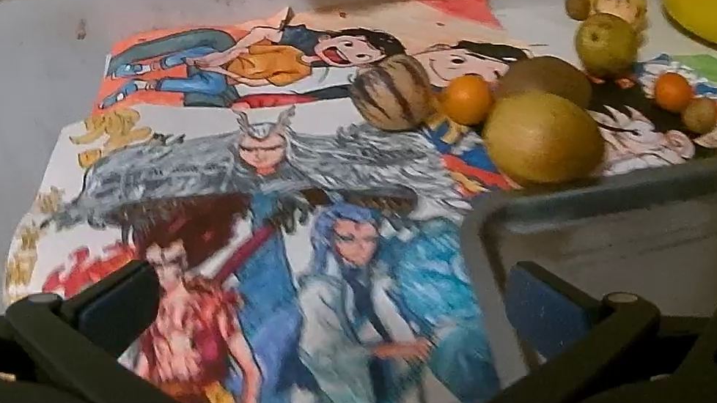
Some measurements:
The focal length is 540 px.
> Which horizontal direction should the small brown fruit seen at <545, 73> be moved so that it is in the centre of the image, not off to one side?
Left.
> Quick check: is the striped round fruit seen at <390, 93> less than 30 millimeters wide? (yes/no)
No.
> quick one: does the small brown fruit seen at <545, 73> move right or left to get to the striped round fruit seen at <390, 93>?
Left.
